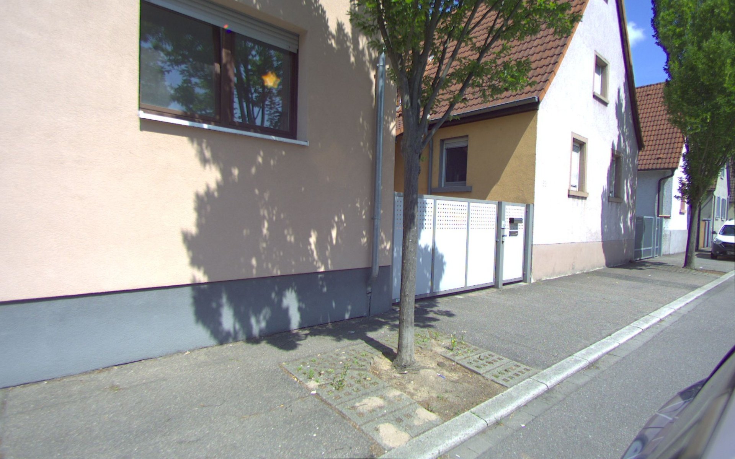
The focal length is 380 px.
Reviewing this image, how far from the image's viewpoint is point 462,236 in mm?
7078

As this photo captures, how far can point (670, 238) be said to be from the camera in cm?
1733

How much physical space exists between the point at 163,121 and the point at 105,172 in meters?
0.67

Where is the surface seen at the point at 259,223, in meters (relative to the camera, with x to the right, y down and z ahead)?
(-1.15, -0.02, 4.25)

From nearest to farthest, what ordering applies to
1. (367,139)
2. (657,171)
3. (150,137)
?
(150,137) → (367,139) → (657,171)

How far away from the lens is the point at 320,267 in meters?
4.76

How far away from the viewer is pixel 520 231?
8538mm

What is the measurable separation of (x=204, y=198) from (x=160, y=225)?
0.47m

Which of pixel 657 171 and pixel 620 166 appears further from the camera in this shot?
pixel 657 171

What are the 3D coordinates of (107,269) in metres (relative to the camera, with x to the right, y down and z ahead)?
(-2.22, 0.37, 3.30)

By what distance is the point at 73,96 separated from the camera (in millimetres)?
3113

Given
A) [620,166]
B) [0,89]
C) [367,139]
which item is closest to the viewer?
[0,89]

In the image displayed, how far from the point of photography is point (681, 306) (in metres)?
6.82

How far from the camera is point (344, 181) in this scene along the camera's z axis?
16.3 feet

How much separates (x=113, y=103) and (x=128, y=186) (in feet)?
2.26

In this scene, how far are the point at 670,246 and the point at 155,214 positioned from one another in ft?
69.4

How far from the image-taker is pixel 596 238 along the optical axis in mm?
11190

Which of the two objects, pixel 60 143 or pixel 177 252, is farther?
pixel 177 252

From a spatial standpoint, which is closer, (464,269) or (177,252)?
(177,252)

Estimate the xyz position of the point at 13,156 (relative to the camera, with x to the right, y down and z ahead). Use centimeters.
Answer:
(-265, -50, 288)

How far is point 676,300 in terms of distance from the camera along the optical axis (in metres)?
7.26

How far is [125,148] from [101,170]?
27 cm

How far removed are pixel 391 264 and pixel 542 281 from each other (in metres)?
4.76
